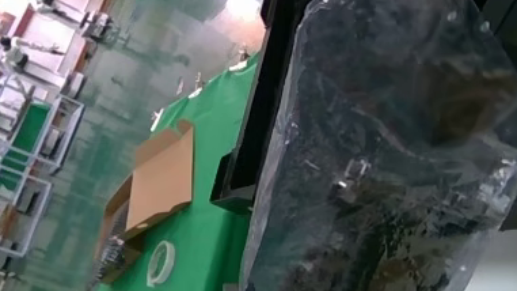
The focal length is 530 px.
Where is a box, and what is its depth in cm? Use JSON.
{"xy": [158, 189], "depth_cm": 120.7}
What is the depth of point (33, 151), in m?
6.412
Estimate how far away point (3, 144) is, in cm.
639.5
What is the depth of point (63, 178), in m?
6.291
